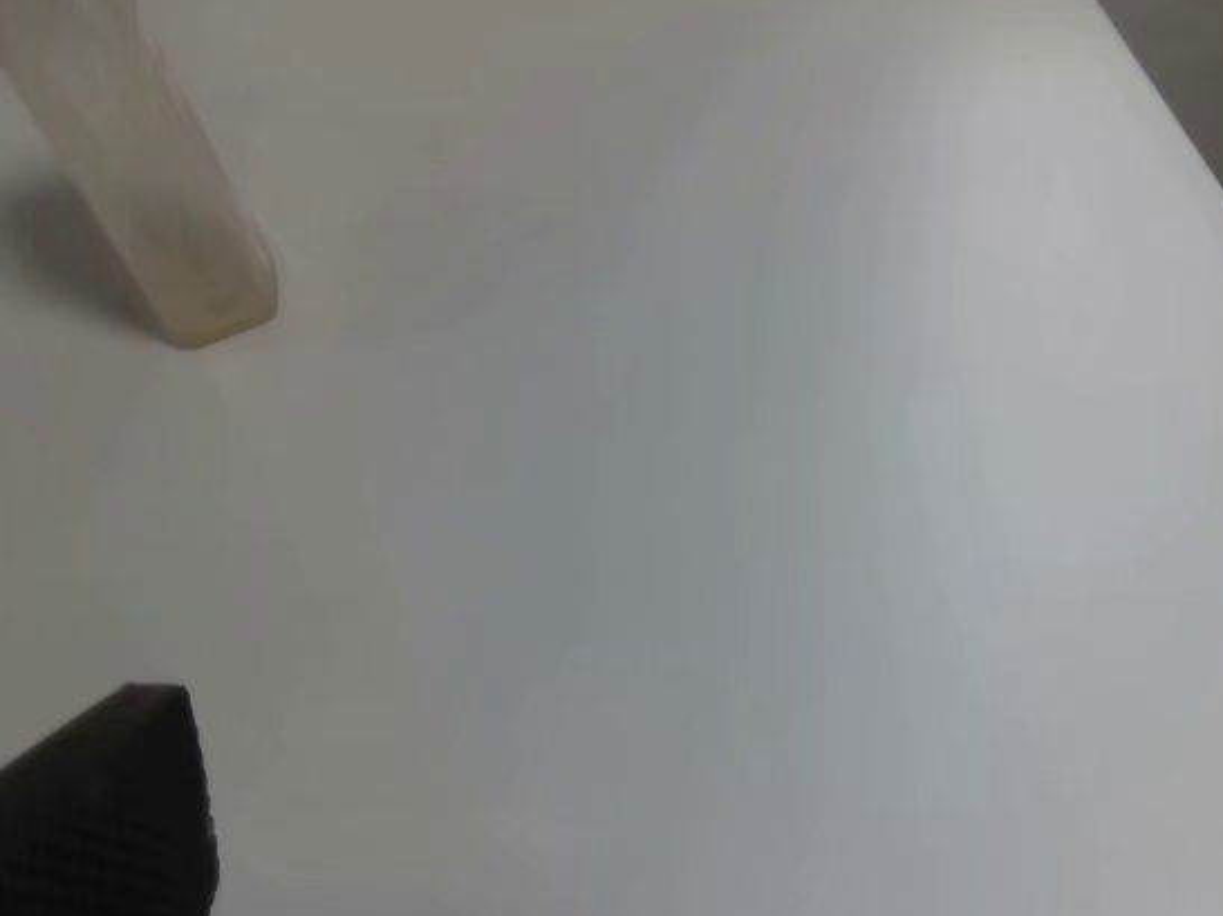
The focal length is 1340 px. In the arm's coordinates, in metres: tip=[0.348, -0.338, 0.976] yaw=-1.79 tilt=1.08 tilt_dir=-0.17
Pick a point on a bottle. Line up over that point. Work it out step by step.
Bottle: at (101, 97)
Going straight down, the gripper lands: below the image
Error right in the image: about -0.200 m
Error up in the image: about 0.298 m
Image right, in the arm's axes = (cos(yaw), sin(yaw)) = (cos(-1.79), sin(-1.79)) = (-0.217, -0.976)
Image up, in the arm's axes = (-sin(yaw), cos(yaw)) = (0.976, -0.217)
Move = error right * image right + error up * image up = -0.200 * (-0.217, -0.976) + 0.298 * (0.976, -0.217) = (0.334, 0.131) m
Target = tip + move = (0.348, -0.338) + (0.334, 0.131) = (0.682, -0.207) m
Length of the move = sqrt(0.334^2 + 0.131^2) = 0.359 m
Lined up before the move (within 0.02 m)? 0.359 >= 0.02, so no
